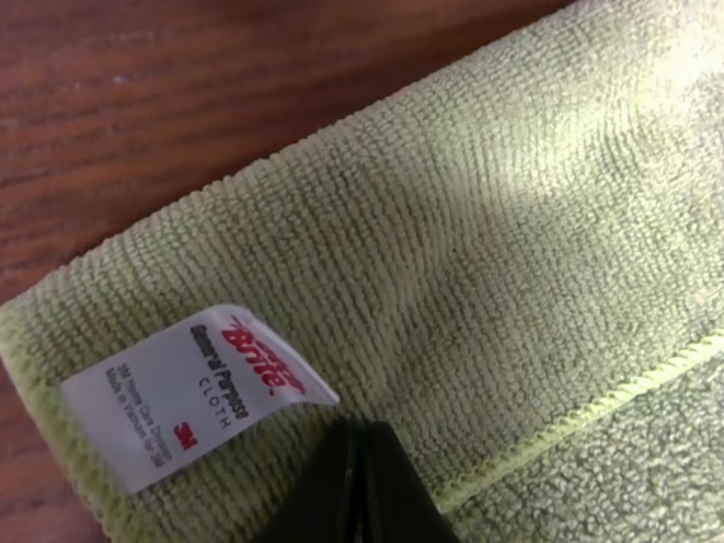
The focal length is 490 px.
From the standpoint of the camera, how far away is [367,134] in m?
0.097

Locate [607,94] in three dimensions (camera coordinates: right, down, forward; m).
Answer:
(0.051, -0.037, 0.102)

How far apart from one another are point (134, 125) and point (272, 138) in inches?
1.10

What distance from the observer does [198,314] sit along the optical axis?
90 millimetres

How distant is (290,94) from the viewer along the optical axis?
0.340ft

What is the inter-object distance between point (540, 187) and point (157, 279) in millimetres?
77

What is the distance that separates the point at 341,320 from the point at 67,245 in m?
0.056

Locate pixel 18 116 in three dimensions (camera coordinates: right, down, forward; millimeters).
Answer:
(-69, -31, 97)

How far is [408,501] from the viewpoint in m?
0.063

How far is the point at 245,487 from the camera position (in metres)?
0.088

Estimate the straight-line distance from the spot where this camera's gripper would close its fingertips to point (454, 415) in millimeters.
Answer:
21

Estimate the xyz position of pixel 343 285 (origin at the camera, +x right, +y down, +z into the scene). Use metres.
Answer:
(-0.004, 0.003, 0.093)

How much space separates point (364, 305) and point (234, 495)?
4.2 centimetres

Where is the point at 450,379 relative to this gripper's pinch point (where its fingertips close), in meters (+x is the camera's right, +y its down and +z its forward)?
(0.019, -0.013, 0.000)

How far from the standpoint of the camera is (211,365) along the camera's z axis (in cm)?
8.8

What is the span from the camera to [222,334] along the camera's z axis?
89 mm

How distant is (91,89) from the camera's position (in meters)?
0.099

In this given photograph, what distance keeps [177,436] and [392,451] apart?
0.126 ft

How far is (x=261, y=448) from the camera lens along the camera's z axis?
0.089 metres

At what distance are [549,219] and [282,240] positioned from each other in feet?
0.177

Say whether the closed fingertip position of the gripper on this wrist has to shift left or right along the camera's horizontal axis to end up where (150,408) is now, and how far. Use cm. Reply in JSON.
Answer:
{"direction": "left", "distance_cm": 3.6}
